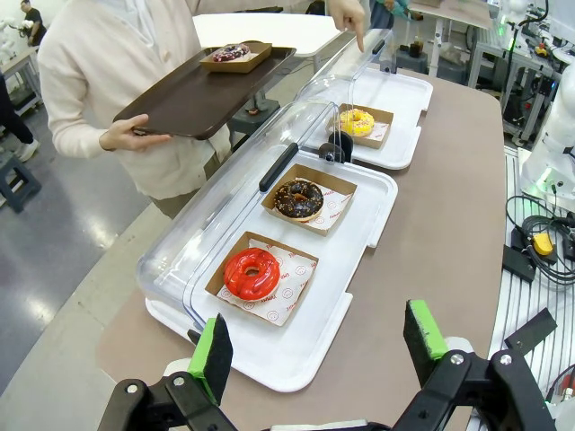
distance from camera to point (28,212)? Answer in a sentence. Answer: The estimated depth of point (28,212) from the camera is 183.1 centimeters.
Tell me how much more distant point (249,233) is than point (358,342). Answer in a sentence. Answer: The difference in camera distance, point (249,233) minus point (358,342), is 9.2 centimeters.
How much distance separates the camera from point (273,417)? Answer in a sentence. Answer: Relative to the camera, point (273,417) sits at a depth of 39.2 centimeters.
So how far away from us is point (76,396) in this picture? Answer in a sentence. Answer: Point (76,396) appears at a camera distance of 107.7 centimeters.
